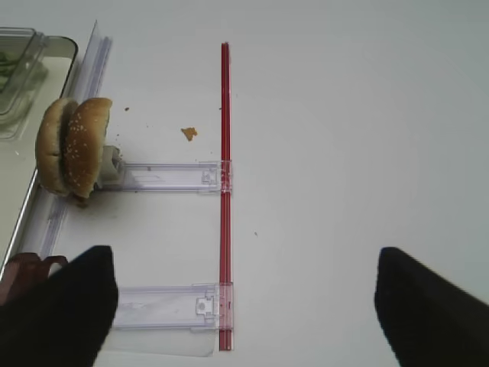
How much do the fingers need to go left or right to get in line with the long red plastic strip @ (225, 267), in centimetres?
1.9 centimetres left.
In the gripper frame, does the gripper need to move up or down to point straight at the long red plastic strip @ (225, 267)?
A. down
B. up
A.
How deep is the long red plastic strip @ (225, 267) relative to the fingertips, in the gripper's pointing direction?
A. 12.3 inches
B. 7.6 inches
B.
